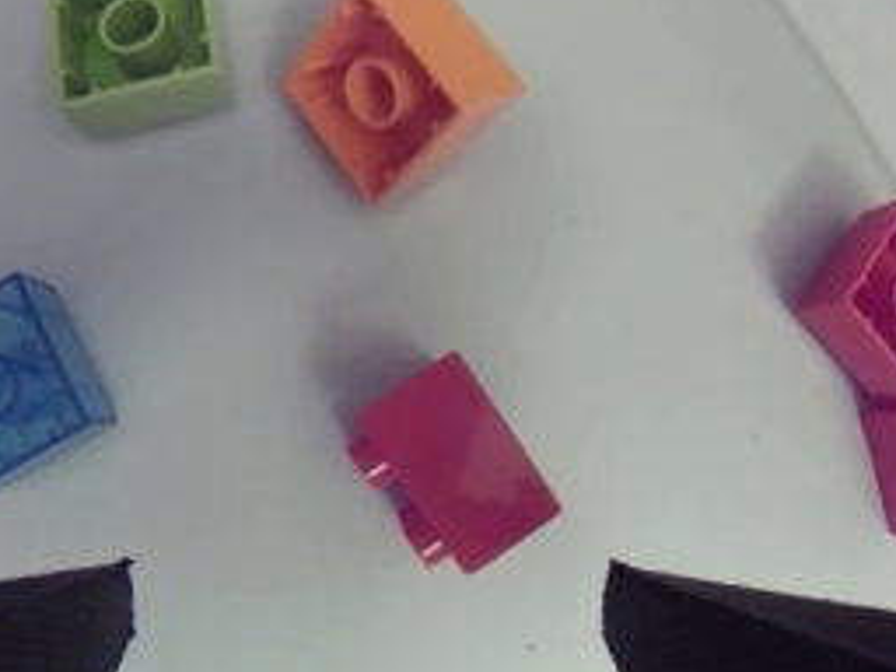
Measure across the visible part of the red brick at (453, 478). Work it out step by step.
Actual size ≈ 3.2 cm
Opposite edges: (392, 385), (502, 551)
Size in the image = √((502 - 392)² + (551 - 385)²) = 199 px
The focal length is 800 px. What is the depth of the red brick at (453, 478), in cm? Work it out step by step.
Distance from the camera = focal length × actual size / size in the image = 800 × 3.2 / 199 = 12.9 cm
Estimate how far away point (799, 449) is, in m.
0.158
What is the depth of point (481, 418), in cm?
12.5
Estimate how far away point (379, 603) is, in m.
0.155
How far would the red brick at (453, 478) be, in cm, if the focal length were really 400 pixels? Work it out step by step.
Distance from the camera = focal length × actual size / size in the image = 400 × 3.2 / 199 = 6.4 cm
